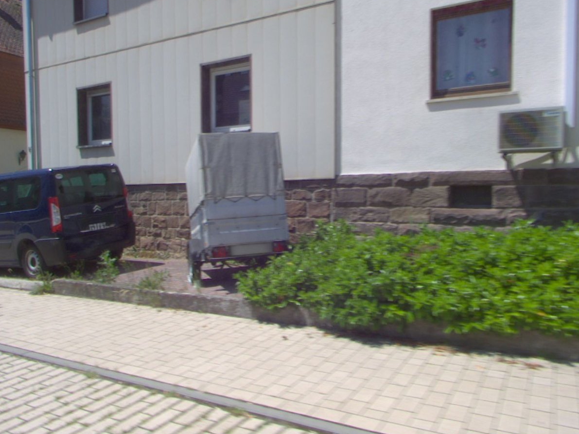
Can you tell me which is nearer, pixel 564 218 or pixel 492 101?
pixel 564 218

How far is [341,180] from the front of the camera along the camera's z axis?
26.5 ft

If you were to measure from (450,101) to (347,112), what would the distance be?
1662 mm

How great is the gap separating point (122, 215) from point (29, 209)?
1592mm

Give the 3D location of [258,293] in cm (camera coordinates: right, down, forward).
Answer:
(-37, 86, 562)

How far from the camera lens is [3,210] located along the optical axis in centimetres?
830

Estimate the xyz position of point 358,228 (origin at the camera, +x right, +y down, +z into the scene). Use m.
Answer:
(1.05, 0.17, 7.30)

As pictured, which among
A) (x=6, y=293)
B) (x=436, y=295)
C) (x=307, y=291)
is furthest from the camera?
(x=6, y=293)

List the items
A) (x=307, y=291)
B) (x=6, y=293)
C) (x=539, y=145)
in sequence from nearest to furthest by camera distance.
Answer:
(x=307, y=291)
(x=539, y=145)
(x=6, y=293)

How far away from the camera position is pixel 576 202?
21.2 ft

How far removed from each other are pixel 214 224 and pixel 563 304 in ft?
13.4

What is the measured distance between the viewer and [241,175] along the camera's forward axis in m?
6.60

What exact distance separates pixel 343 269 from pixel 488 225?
9.60ft

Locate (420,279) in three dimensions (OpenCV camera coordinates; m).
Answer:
(1.35, 0.62, 4.98)

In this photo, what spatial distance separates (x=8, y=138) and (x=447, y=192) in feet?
60.0

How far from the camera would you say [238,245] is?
6.51 metres

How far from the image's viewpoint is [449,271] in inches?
186

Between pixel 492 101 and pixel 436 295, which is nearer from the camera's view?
pixel 436 295

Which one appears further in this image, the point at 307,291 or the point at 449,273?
the point at 307,291

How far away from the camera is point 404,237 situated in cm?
682

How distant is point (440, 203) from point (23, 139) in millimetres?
18341

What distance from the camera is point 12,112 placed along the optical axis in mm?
18844

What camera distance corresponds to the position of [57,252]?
7.86 m
